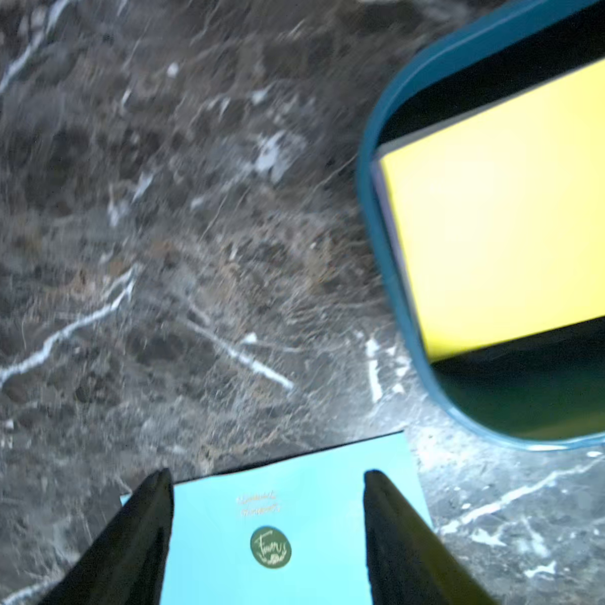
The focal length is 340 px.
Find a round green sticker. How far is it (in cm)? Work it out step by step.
Position in the image: (269, 543)
Edge pixels: (257, 529), (283, 566)
Span in pixels = √((283 − 257)² + (566 − 529)²) = 45 px
True span ≈ 3.1 cm
Distance = focal length × true span / span in pixels = 340 × 3.1 / 45 = 23.4 cm
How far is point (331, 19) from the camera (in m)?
0.20
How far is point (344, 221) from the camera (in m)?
0.21
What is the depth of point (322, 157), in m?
0.21
